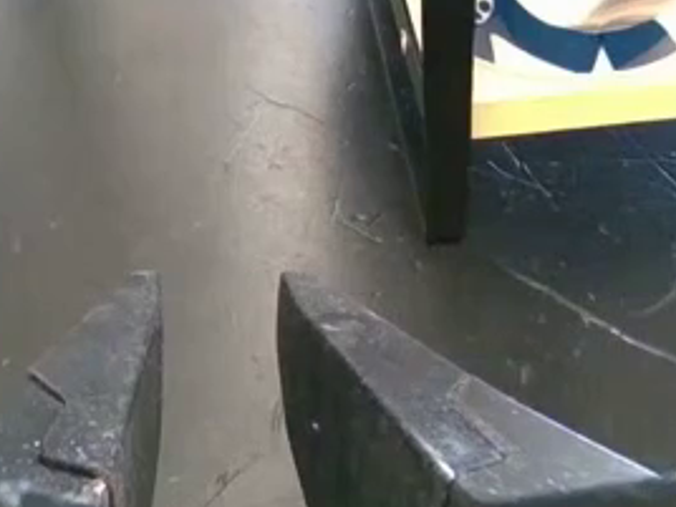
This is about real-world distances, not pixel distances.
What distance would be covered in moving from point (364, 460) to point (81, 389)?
26 mm

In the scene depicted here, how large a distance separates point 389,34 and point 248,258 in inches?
3.94

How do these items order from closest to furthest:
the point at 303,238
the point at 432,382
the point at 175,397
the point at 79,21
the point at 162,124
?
the point at 432,382 → the point at 175,397 → the point at 303,238 → the point at 162,124 → the point at 79,21

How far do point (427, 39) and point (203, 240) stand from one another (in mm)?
87

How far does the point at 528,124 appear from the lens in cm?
20.4

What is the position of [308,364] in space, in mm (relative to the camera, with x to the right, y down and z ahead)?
(-4, 12, 91)

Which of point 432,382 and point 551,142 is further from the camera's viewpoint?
point 551,142

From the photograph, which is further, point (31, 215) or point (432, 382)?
point (31, 215)

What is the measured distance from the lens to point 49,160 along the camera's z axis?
254mm

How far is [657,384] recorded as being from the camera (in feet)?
0.653

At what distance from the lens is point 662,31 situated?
0.642ft

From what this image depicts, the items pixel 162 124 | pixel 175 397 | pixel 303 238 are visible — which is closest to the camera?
pixel 175 397

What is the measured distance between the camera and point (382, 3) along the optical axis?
292 mm

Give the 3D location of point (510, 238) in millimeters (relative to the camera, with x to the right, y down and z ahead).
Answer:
(43, -4, 227)

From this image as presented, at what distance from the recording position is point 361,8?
0.984ft

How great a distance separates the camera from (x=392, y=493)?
0.236ft

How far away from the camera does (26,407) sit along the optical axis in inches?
2.64

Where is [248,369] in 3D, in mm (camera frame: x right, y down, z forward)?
(-22, 28, 202)

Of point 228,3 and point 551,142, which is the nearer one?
point 551,142

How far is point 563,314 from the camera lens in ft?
0.694

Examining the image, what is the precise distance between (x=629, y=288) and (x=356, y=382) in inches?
6.03

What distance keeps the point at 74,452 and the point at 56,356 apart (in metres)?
0.018

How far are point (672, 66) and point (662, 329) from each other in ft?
0.196
